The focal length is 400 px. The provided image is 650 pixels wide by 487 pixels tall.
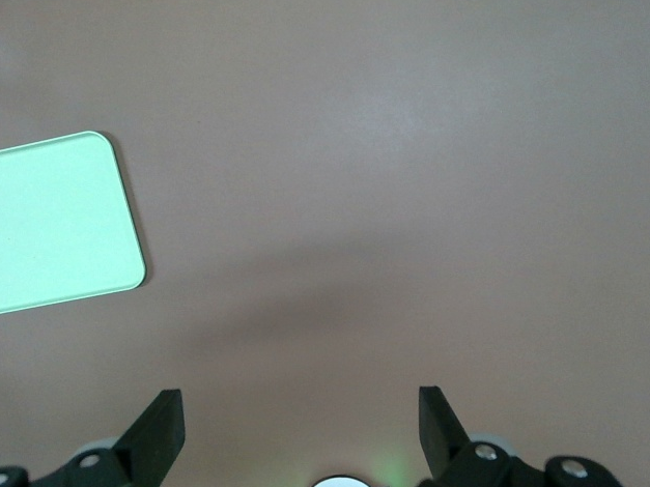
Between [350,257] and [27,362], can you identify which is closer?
[350,257]

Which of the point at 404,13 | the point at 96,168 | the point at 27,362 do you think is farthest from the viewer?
the point at 27,362

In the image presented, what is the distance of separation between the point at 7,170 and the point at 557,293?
930 millimetres

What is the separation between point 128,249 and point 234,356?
0.259m

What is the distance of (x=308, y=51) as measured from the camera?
607 millimetres

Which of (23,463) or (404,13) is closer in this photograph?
(404,13)

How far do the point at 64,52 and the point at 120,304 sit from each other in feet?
1.364

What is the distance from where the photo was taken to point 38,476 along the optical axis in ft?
2.529

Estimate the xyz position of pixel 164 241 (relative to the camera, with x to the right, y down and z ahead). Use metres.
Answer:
(-0.270, -0.002, 0.673)

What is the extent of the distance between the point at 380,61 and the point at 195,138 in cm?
31.2

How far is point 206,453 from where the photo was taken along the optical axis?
0.738 m

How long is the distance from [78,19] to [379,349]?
713 mm

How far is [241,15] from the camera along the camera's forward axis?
60.4 centimetres

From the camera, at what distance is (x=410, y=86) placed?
606 millimetres

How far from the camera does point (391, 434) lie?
27.84 inches

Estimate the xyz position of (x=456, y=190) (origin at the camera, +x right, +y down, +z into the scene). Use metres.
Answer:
(0.206, -0.084, 0.628)

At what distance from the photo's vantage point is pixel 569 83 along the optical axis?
59.0cm

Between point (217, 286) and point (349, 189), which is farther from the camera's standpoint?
point (217, 286)

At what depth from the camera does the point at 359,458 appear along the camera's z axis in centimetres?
71.9

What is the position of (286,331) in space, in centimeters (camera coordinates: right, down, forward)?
(-6.6, 15.0, 68.7)

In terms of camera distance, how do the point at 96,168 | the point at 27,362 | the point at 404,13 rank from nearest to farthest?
the point at 404,13, the point at 96,168, the point at 27,362

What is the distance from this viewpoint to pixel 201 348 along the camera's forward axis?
27.67 inches

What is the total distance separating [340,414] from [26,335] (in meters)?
0.585
